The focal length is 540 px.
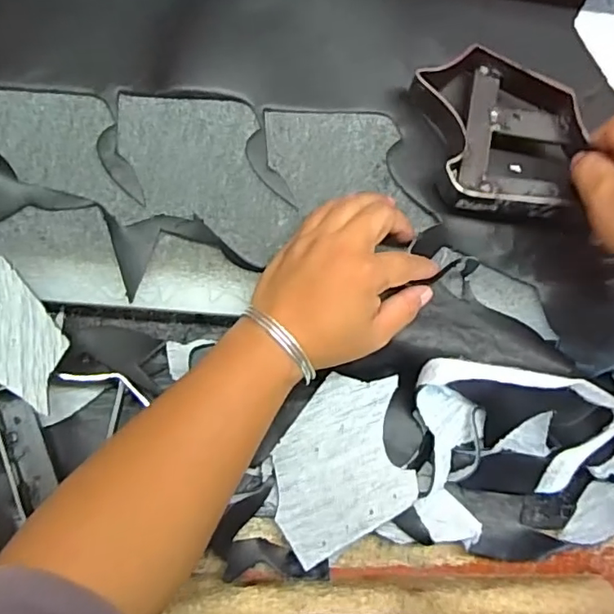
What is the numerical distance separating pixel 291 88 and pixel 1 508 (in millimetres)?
360

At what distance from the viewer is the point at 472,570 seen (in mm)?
412

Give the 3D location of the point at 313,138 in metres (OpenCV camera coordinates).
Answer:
(0.005, -0.126, 0.404)

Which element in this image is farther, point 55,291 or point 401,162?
point 401,162

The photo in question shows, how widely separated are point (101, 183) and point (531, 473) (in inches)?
14.57

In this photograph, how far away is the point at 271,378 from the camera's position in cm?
33.2

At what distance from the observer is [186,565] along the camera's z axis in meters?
0.314

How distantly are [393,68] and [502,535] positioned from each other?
0.358 metres

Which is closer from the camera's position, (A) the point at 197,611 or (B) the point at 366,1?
(A) the point at 197,611

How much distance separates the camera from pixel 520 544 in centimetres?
40.4

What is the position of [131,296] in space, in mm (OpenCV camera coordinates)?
(-122, -7, 376)

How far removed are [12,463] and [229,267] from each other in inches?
7.58

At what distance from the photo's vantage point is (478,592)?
38.8 centimetres

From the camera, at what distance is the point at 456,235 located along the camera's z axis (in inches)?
16.14

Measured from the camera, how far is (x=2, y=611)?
9.91 inches

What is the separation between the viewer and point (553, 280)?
427 millimetres

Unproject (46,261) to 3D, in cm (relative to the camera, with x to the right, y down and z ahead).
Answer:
(-17.9, -3.1, 37.4)

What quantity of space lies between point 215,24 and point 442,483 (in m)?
0.373

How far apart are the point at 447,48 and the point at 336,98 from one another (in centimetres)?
9.2

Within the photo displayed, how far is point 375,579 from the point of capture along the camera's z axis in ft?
1.281

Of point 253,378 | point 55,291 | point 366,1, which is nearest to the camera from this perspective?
point 253,378

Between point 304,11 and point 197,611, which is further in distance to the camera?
point 304,11

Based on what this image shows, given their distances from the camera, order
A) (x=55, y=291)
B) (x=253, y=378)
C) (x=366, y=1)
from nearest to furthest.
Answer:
(x=253, y=378)
(x=55, y=291)
(x=366, y=1)
